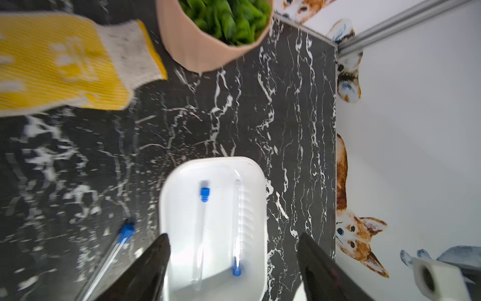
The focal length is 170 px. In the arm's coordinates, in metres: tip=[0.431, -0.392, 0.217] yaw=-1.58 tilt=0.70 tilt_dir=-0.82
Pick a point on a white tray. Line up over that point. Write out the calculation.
White tray: at (218, 170)
Going straight down, the gripper lands at: (169, 180)
Gap right in the image ~ 0.082 m
Gap up in the image ~ 0.010 m
Image right, in the arm's axes = (cos(yaw), sin(yaw)) = (cos(-1.58), sin(-1.58)) = (-0.009, -1.000)
Image up, in the arm's axes = (-sin(yaw), cos(yaw)) = (1.000, -0.009)
Move = gap right * image right + gap up * image up = 0.082 * (-0.009, -1.000) + 0.010 * (1.000, -0.009) = (0.009, -0.082) m
Goal = tip + move = (0.431, -0.392) + (0.009, -0.082) = (0.440, -0.474) m
Length of the move = sqrt(0.009**2 + (-0.082)**2) = 0.082 m
Lined up before the move (within 0.02 m)? 0.082 >= 0.02, so no
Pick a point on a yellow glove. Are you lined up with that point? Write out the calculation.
Yellow glove: at (69, 61)
Going straight down, the gripper lands at: (169, 180)
Gap right in the image ~ -0.113 m
Gap up in the image ~ 0.147 m
Image right, in the arm's axes = (cos(yaw), sin(yaw)) = (cos(-1.58), sin(-1.58)) = (-0.009, -1.000)
Image up, in the arm's axes = (-sin(yaw), cos(yaw)) = (1.000, -0.009)
Move = gap right * image right + gap up * image up = -0.113 * (-0.009, -1.000) + 0.147 * (1.000, -0.009) = (0.148, 0.112) m
Goal = tip + move = (0.431, -0.392) + (0.148, 0.112) = (0.579, -0.280) m
Length of the move = sqrt(0.148**2 + 0.112**2) = 0.186 m
Lined up (within 0.02 m)? 0.186 >= 0.02, so no
